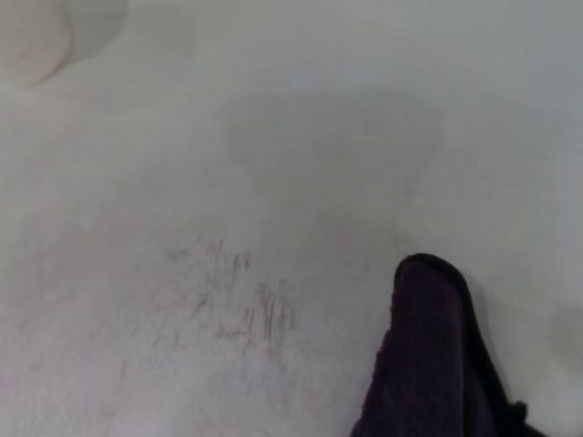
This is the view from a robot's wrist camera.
Need depth of the spot at pixel (x=392, y=129) from the camera.
(A) 87.1cm
(B) 49.6cm
(C) 28.2cm
(D) 153.1cm
C
Which has the lower depth value, the streaks at (x=238, y=300) or the spot at pixel (x=343, y=34)?
(A) the streaks at (x=238, y=300)
(B) the spot at pixel (x=343, y=34)
A
i need the depth for the cup at (x=28, y=36)
(A) 62.0cm
(B) 130.9cm
(C) 13.9cm
(D) 29.4cm
D
How far off is the spot at pixel (x=90, y=29) from the cup at (x=28, y=36)?
(A) 4.2cm
(B) 8.5cm
A
What is the depth value of the spot at pixel (x=334, y=199)?
(A) 27.0cm
(B) 42.7cm
A
